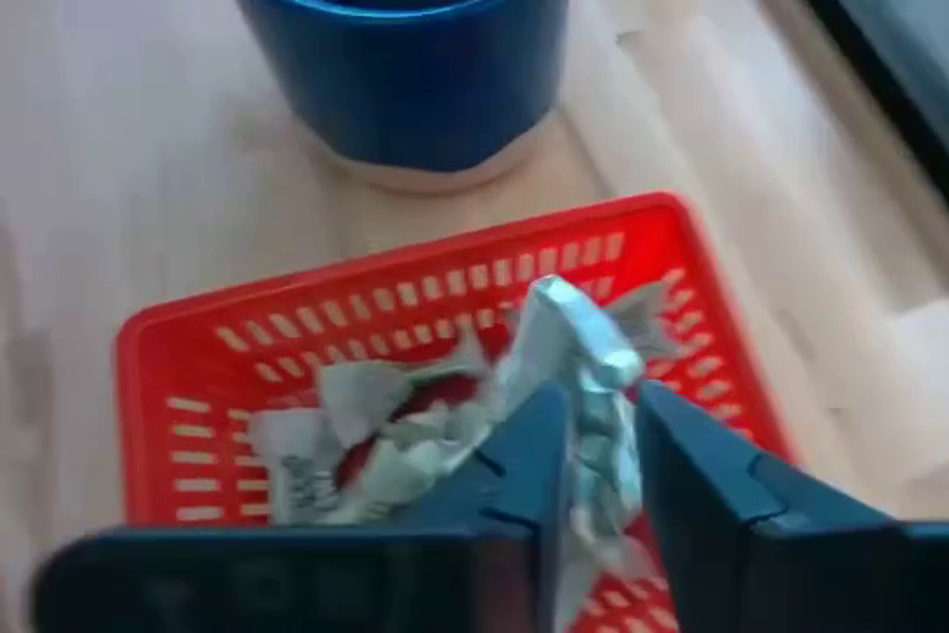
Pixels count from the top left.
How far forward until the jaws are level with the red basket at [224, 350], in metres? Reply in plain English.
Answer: Along the tool axis, the red basket at [224, 350] sits beyond the tool tip by 0.049 m.
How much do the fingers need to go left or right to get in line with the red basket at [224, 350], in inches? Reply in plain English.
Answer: The lateral offset of the red basket at [224, 350] from the gripper fingertips is 4.1 in to the left.
